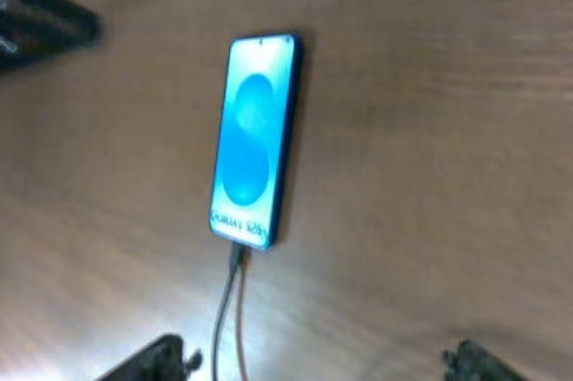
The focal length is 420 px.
### Please, the length of the phone? In meters, please.
0.159m

